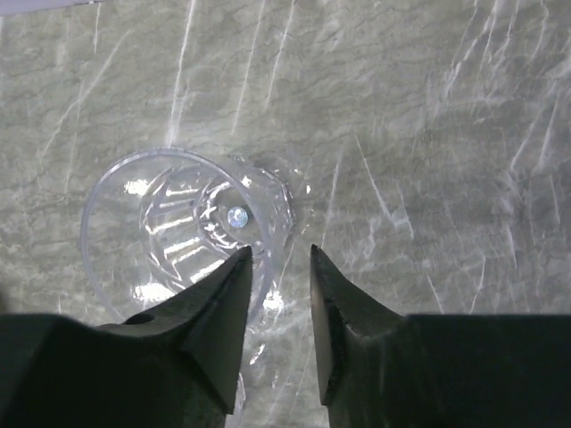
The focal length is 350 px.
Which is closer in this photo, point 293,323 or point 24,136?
point 293,323

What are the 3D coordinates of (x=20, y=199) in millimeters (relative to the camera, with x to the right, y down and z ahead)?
(-208, -10, 265)

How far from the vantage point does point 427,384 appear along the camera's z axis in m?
0.031

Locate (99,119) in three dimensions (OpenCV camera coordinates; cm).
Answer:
(-13.2, -6.4, 23.9)

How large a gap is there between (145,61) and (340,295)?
0.682 ft

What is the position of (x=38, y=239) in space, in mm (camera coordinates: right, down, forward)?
(-195, 21, 268)

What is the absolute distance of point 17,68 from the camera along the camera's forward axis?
247mm

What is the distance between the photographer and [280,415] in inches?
9.65

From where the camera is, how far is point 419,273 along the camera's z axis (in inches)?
8.20

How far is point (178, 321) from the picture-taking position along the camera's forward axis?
7.3cm

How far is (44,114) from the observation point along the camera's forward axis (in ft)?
0.815

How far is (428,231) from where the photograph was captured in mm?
204

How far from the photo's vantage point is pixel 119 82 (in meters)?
0.231

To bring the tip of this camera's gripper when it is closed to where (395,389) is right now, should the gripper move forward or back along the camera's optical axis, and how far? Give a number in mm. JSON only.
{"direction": "back", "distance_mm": 113}

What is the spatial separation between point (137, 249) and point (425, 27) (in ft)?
0.752

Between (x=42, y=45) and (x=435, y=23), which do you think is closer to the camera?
(x=435, y=23)

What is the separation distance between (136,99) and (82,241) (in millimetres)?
113

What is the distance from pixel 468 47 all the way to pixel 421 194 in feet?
0.267

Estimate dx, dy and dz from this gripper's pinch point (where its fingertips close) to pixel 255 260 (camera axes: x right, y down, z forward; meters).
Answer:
(-0.019, 0.013, 0.080)

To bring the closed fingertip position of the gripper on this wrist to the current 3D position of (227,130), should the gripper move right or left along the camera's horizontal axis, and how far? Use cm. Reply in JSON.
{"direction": "left", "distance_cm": 3.6}

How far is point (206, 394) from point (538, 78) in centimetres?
20.9

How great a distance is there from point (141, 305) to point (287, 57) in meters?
0.199

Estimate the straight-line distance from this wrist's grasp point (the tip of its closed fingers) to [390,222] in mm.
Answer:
87

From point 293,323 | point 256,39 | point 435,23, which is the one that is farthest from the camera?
point 293,323

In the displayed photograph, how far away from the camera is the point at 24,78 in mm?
247

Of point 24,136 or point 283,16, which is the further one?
point 24,136

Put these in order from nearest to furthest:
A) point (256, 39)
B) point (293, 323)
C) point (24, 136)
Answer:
point (256, 39), point (293, 323), point (24, 136)
